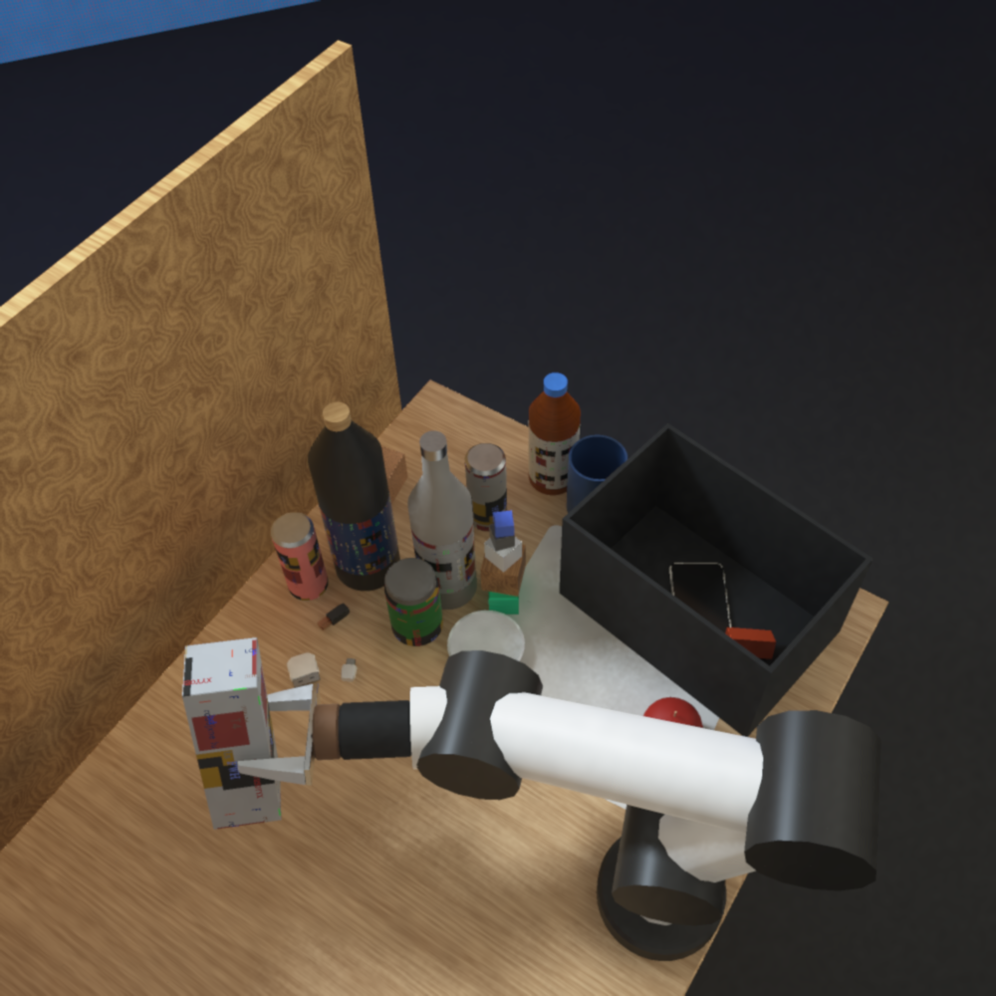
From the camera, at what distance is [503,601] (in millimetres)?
1427

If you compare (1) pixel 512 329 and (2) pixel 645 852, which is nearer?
(2) pixel 645 852

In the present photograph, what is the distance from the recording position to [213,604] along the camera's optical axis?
1.60 m

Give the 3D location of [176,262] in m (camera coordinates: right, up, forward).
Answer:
(-0.347, 0.255, 1.217)

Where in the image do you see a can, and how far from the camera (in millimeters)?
(300, 556), 1386 millimeters

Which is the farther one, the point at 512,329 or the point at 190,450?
the point at 512,329

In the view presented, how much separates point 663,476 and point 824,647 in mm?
298

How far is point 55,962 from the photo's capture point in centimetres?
121.4

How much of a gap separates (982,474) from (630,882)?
1711 mm

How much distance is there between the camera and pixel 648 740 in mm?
1009

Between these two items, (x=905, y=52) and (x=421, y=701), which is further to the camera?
(x=905, y=52)

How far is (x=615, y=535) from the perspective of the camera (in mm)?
1492

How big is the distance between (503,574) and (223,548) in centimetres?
42.0

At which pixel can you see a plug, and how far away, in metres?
[349, 670], 1.401 metres

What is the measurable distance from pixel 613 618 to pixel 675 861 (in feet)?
1.31

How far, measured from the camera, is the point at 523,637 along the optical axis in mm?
1414

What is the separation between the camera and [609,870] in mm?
1225

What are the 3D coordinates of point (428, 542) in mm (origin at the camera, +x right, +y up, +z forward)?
(-82, -53, 1340)

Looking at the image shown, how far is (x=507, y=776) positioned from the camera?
1.09m
